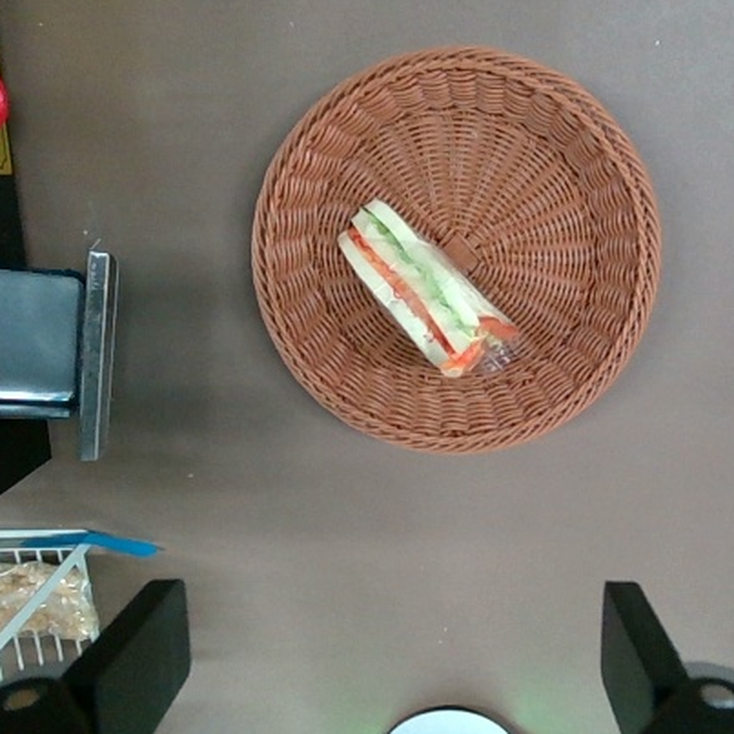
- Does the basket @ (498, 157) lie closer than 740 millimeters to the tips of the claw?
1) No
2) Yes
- 2
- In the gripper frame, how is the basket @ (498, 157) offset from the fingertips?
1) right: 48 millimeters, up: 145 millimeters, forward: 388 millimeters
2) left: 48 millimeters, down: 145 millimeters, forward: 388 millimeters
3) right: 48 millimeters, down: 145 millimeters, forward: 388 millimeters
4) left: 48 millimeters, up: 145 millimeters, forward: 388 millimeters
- 1
